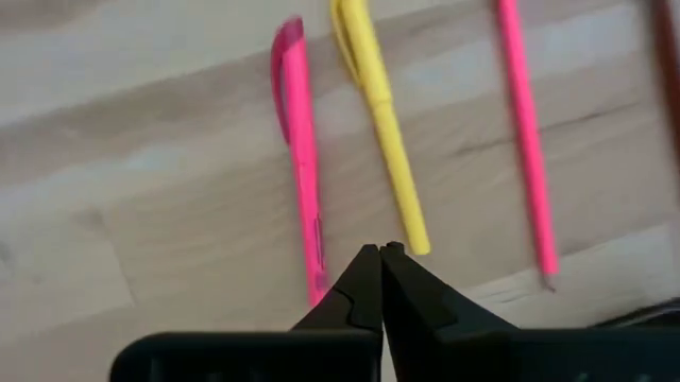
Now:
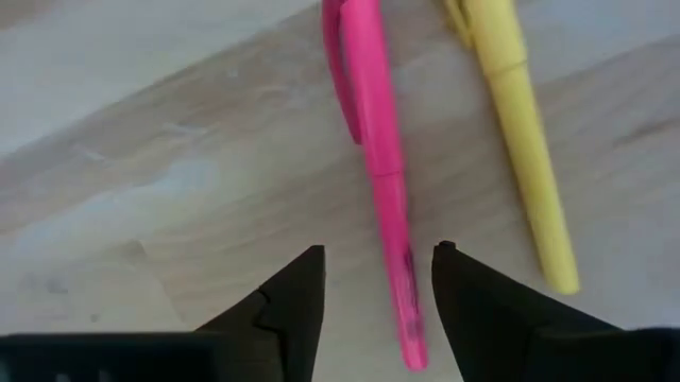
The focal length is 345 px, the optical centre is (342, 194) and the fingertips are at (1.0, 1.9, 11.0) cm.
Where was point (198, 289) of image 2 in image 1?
[145, 251]
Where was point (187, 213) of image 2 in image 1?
[147, 186]
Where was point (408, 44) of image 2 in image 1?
[323, 81]
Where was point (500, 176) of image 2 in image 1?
[379, 174]
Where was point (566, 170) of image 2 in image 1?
[420, 173]
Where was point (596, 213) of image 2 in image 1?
[440, 202]
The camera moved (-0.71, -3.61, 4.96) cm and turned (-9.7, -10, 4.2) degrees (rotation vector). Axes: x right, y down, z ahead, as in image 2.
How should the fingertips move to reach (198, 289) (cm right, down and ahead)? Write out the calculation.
Same point in image 1: (145, 251)
Lens distortion: small
With the camera's turn undone = (145, 251) rotated by (9.7, 10, -4.2) degrees = (223, 201)
Parallax in y = 201 - 289 = -88 px
Pixels from centre = 201 - 194 = 7 px
Depth = (focal length * move down - pixels from centre * move ahead) / parallax = (345 * (-3.61) - 7 * 4.96) / (-88) = (-1245.45 - 34.72) / (-88) = -1280.17 / (-88) = 14.5 cm
Right of the camera = (x - centre x) * depth / focal length = (198 - 342) * 14.5 / 345 = -6.1 cm
Down from the camera = (y - centre y) * depth / focal length = (289 - 194) * 14.5 / 345 = 4.0 cm
Offset = (right, down, depth) - fingertips = (-6.1, 4.0, 14.5) - (1.0, 1.9, 11.0) = (-7.1, 2.1, 3.5) cm
If I closed now, would that point be between the fingertips? no
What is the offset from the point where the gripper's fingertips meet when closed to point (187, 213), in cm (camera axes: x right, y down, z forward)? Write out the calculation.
Same point in image 1: (147, 186)
Lens distortion: small
With the camera's turn undone = (147, 186) rotated by (9.7, 10, -4.2) degrees = (216, 141)
Parallax in y = 141 - 213 = -72 px
Pixels from centre = 141 - 194 = -53 px
Depth = (focal length * move down - pixels from centre * move ahead) / parallax = (345 * (-3.61) - (-53) * 4.96) / (-72) = (-1245.45 - (-262.88)) / (-72) = -982.57 / (-72) = 13.6 cm
Right of the camera = (x - centre x) * depth / focal length = (187 - 342) * 13.6 / 345 = -6.1 cm
Down from the camera = (y - centre y) * depth / focal length = (213 - 194) * 13.6 / 345 = 0.7 cm
Offset = (right, down, depth) - fingertips = (-6.1, 0.7, 13.6) - (1.0, 1.9, 11.0) = (-7.1, -1.2, 2.6) cm
If I closed now, would that point be between the fingertips? no
